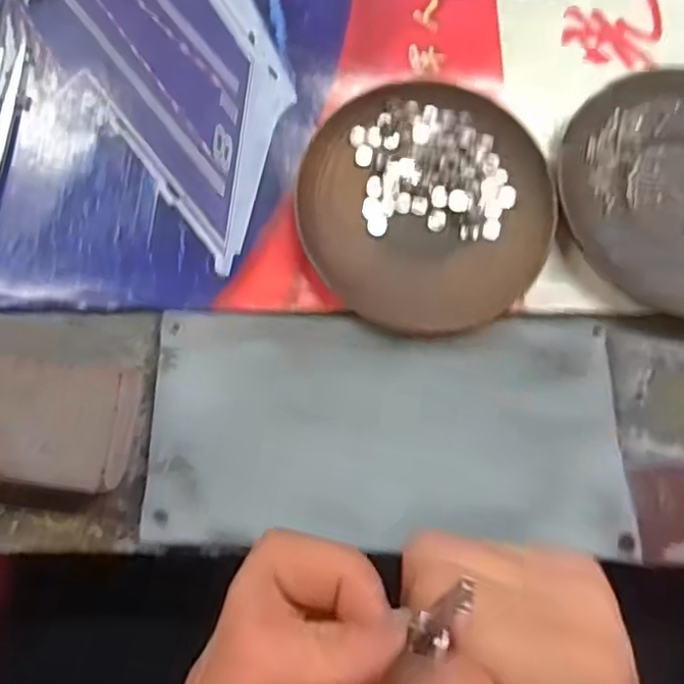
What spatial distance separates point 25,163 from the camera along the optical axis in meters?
0.307

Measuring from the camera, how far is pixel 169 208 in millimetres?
310

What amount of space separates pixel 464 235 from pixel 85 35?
0.719 ft

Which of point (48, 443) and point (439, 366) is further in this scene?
point (439, 366)

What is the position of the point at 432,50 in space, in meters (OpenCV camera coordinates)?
(0.046, -0.150, 0.321)

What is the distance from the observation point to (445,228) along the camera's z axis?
1.011ft

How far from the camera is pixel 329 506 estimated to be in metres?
0.297

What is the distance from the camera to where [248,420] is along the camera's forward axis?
0.296 m

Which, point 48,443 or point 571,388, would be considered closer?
point 48,443

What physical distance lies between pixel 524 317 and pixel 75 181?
22.0 cm

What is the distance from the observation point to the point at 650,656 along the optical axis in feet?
1.377

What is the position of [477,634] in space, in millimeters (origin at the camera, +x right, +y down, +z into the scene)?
(32, 69, 191)

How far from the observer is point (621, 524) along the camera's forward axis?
30.4cm

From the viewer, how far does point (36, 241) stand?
0.997 ft

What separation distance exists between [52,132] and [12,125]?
0.067 ft

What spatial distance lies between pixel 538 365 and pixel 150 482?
173 mm

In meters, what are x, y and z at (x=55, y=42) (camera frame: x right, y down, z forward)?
(-0.150, -0.156, 0.311)

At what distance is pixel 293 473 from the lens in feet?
0.971

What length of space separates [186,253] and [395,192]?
103 mm

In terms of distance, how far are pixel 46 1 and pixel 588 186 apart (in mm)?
292
